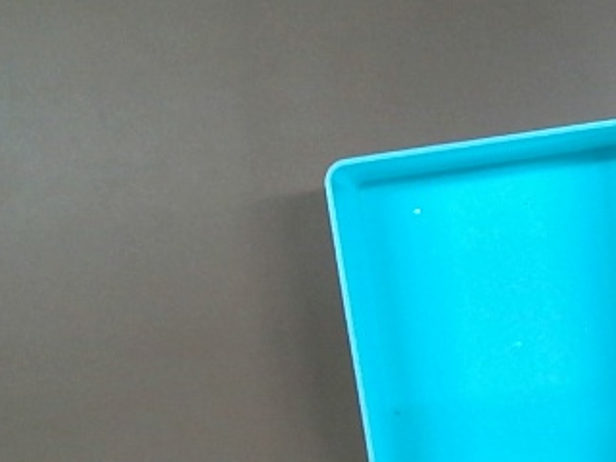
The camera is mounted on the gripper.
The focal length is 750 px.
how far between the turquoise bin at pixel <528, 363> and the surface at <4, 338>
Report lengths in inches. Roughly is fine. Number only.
17
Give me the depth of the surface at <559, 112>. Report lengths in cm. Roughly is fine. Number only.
57
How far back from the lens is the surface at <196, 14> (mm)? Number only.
616
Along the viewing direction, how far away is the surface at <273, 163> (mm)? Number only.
608
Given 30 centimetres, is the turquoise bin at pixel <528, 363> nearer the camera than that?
no
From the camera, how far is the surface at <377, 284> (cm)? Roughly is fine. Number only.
59
